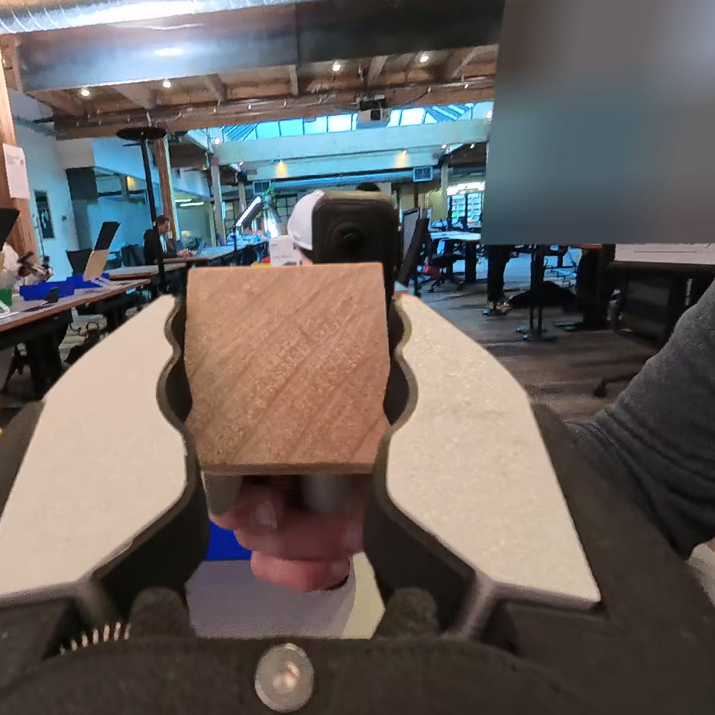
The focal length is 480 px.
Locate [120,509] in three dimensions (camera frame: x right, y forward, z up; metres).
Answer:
(-0.035, 0.066, -0.022)

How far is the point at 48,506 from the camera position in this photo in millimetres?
65

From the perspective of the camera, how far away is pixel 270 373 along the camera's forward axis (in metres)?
0.114

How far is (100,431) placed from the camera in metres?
0.077

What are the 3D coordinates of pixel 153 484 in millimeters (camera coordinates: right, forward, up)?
(-32, 70, -19)

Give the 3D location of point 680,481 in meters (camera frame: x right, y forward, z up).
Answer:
(0.234, 0.407, -0.091)

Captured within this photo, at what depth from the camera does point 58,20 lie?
3171 mm

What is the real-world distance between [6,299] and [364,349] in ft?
10.501

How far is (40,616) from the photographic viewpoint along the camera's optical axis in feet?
0.176

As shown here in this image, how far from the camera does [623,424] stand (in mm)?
439

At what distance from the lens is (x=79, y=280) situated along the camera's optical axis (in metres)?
3.264

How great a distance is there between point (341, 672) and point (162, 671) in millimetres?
18

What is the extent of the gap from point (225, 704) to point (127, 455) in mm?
41

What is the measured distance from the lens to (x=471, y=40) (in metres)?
4.030

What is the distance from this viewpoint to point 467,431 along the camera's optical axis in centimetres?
8.7
